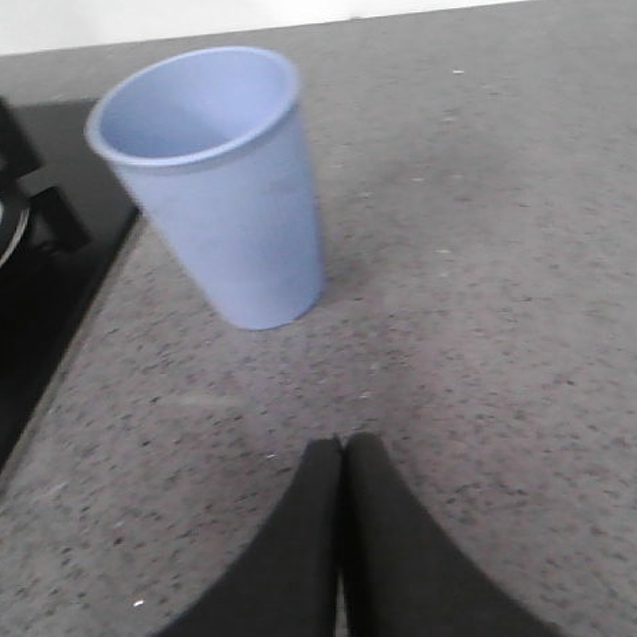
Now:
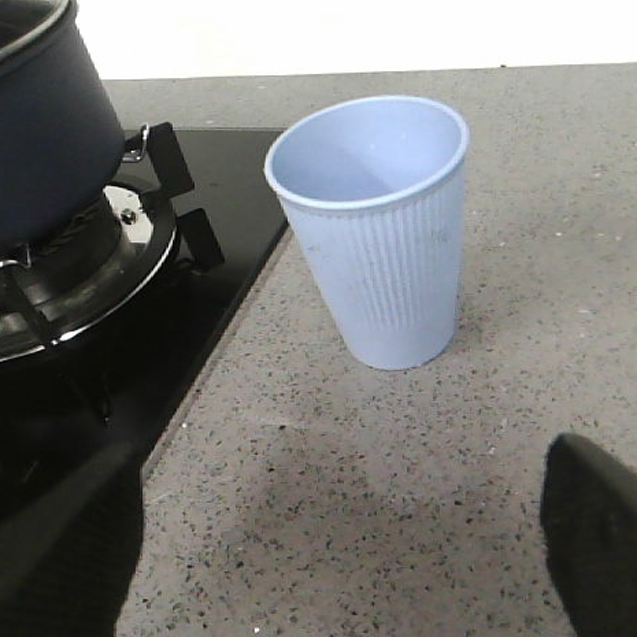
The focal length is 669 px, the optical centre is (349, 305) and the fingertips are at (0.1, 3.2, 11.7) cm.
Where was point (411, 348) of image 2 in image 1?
[280, 305]
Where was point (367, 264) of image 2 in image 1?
[214, 221]
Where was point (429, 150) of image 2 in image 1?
[261, 99]
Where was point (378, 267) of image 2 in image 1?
[226, 224]
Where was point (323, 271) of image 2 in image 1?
[173, 234]
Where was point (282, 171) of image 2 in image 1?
[113, 133]
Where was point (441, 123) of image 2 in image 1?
[270, 70]
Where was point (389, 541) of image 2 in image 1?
[269, 496]
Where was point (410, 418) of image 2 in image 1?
[284, 374]
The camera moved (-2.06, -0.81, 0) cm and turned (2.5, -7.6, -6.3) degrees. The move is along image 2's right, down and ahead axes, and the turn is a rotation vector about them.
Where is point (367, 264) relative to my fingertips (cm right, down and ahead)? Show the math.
Same point in image 1: (214, 221)
Lens distortion: small
With the camera's turn undone = (214, 221) rotated by (-2.5, 7.6, 6.3) degrees = (313, 242)
Parallax in x = 313 - 367 = -54 px
Pixels from centre = 313 - 349 = -36 px
Depth = (focal length * move right - pixels from centre * move ahead) / parallax = (669 * (-2.06) - (-36) * 0) / (-54) = (-1378.14 - 0) / (-54) = -1378.14 / (-54) = 25.5 cm
Right of the camera = (x - centre x) * depth / focal length = (367 - 349) * 25.5 / 669 = 0.7 cm
Down from the camera = (y - centre y) * depth / focal length = (264 - 305) * 25.5 / 669 = -1.6 cm
From the fingertips = (right, down, depth) - fingertips = (0.7, -1.6, 25.5) - (0.1, 3.2, 11.7) = (0.6, -4.8, 13.8) cm
Between the fingers? no
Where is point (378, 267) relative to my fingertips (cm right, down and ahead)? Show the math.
Same point in image 1: (226, 224)
Lens distortion: small
With the camera's turn undone = (226, 224) rotated by (-2.5, 7.6, 6.3) degrees = (324, 247)
Parallax in x = 324 - 378 = -54 px
Pixels from centre = 324 - 349 = -25 px
Depth = (focal length * move right - pixels from centre * move ahead) / parallax = (669 * (-2.06) - (-25) * 0) / (-54) = (-1378.14 - 0) / (-54) = -1378.14 / (-54) = 25.5 cm
Right of the camera = (x - centre x) * depth / focal length = (378 - 349) * 25.5 / 669 = 1.1 cm
Down from the camera = (y - centre y) * depth / focal length = (267 - 305) * 25.5 / 669 = -1.4 cm
From the fingertips = (right, down, depth) - fingertips = (1.1, -1.4, 25.5) - (0.1, 3.2, 11.7) = (1.0, -4.6, 13.8) cm
Between the fingers? no
